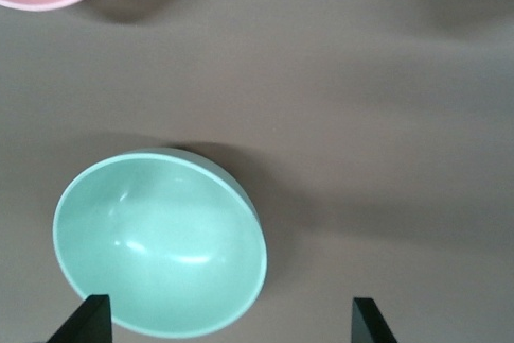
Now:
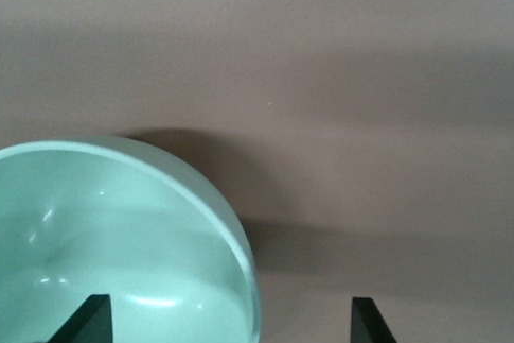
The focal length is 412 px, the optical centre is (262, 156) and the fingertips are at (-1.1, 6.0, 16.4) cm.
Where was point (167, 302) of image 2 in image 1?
[199, 258]
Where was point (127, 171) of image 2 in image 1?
[179, 168]
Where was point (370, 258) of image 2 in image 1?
[350, 219]
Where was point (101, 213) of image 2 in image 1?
[158, 196]
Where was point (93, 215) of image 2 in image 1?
[153, 197]
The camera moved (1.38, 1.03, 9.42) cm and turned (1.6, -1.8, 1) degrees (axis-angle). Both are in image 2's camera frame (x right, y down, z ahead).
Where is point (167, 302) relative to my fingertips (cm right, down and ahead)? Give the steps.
Match in image 1: (199, 258)
Lens distortion: small
Without the rotation = (199, 258) rotated by (-1.6, 1.8, -1) degrees = (214, 271)
Shift in x = 214 - 167 = 47 px
Pixels from centre = 214 - 262 = -48 px
Depth = (focal length * move right - pixels from centre * move ahead) / shift = (412 * 1.38 - (-48) * 9.42) / 47 = (568.56 - (-452.16)) / 47 = 1020.72 / 47 = 21.7 cm
Right of the camera = (x - centre x) * depth / focal length = (167 - 262) * 21.7 / 412 = -5.0 cm
Down from the camera = (y - centre y) * depth / focal length = (302 - 156) * 21.7 / 412 = 7.7 cm
From the fingertips = (right, down, depth) - fingertips = (-5.0, 7.7, 21.7) - (-1.1, 6.0, 16.4) = (-3.9, 1.7, 5.3) cm
Is that point where the fingertips would close? no
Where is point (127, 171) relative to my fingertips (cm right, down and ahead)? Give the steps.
Match in image 1: (179, 168)
Lens distortion: small
Without the rotation = (179, 168) rotated by (-1.6, 1.8, -1) degrees = (193, 181)
Shift in x = 193 - 127 = 66 px
Pixels from centre = 193 - 262 = -69 px
Depth = (focal length * move right - pixels from centre * move ahead) / shift = (412 * 1.38 - (-69) * 9.42) / 66 = (568.56 - (-649.98)) / 66 = 1218.54 / 66 = 18.5 cm
Right of the camera = (x - centre x) * depth / focal length = (127 - 262) * 18.5 / 412 = -6.1 cm
Down from the camera = (y - centre y) * depth / focal length = (171 - 156) * 18.5 / 412 = 0.7 cm
From the fingertips = (right, down, depth) - fingertips = (-6.1, 0.7, 18.5) - (-1.1, 6.0, 16.4) = (-5.0, -5.3, 2.1) cm
Is that point where the fingertips would close? no
